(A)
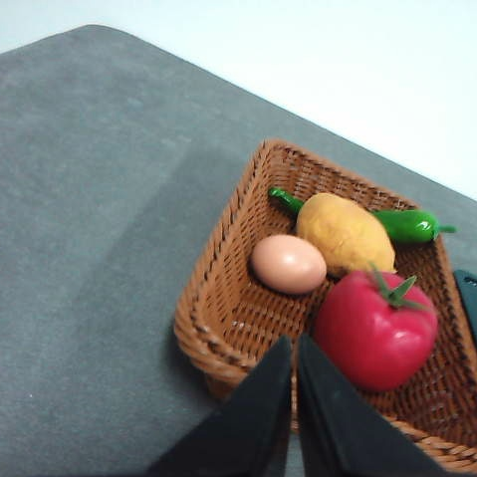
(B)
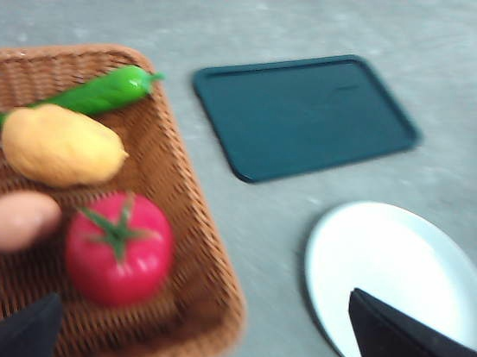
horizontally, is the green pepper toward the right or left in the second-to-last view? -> right
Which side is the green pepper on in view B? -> left
